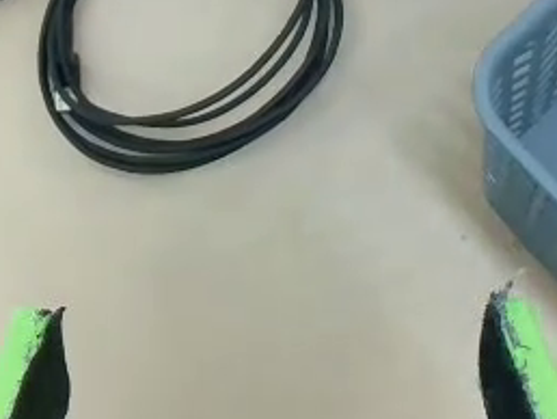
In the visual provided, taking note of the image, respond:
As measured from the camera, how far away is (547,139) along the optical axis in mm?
365

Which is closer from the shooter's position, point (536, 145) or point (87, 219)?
point (536, 145)

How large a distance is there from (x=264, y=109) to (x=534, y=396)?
0.29 metres

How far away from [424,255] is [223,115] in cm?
12.5

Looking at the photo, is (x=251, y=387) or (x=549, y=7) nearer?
(x=549, y=7)

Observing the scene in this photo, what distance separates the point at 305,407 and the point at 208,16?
21.1 centimetres

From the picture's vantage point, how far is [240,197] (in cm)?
39.0

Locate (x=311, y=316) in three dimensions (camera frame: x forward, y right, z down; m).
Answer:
(0.371, 0.016, 0.051)

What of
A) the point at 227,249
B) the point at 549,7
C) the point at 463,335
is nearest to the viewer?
the point at 549,7

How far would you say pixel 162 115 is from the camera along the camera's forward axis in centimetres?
38.9

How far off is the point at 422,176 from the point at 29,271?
0.21 meters

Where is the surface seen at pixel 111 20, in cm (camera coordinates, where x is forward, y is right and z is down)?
(42.4, -9.5, -10.5)

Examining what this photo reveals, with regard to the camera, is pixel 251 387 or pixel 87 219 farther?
pixel 87 219

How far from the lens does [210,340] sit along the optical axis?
37.7cm

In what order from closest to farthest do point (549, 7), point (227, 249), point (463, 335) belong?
point (549, 7)
point (463, 335)
point (227, 249)

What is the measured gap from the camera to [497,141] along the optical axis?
249mm

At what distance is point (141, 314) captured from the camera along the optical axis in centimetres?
38.6

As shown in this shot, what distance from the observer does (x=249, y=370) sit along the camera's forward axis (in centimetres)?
37.1

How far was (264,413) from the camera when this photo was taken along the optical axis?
1.200ft

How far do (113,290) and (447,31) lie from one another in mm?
217

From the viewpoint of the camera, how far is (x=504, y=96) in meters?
0.29

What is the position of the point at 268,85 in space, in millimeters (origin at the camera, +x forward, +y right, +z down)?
(400, -5, -64)

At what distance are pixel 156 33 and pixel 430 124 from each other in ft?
0.52
